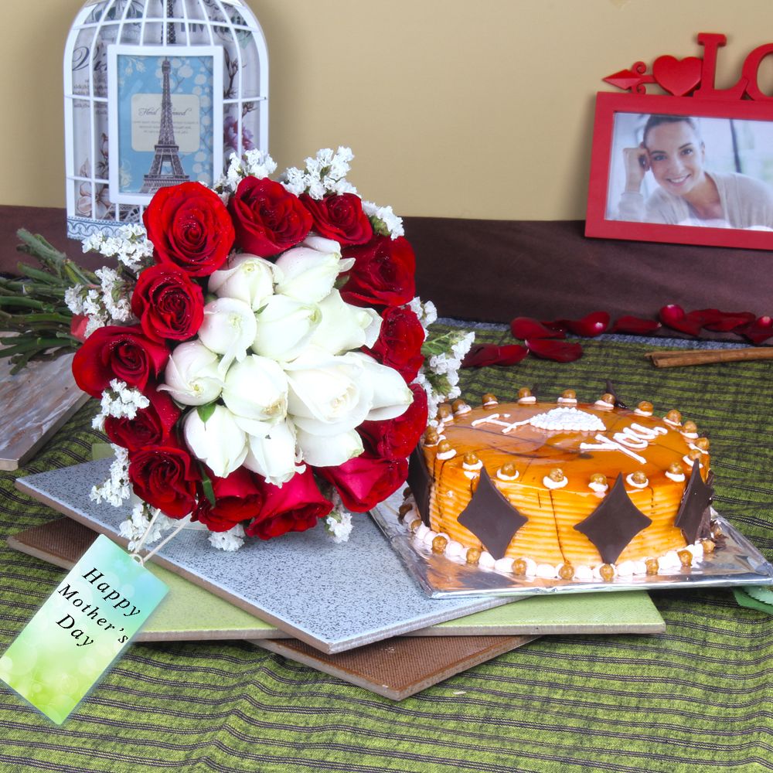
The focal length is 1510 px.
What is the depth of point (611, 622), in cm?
94.9
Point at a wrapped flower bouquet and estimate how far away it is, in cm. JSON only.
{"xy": [258, 355], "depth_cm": 93.0}
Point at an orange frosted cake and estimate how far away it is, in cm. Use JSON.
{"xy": [561, 487], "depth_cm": 98.5}
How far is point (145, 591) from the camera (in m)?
0.928
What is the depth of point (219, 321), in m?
0.919
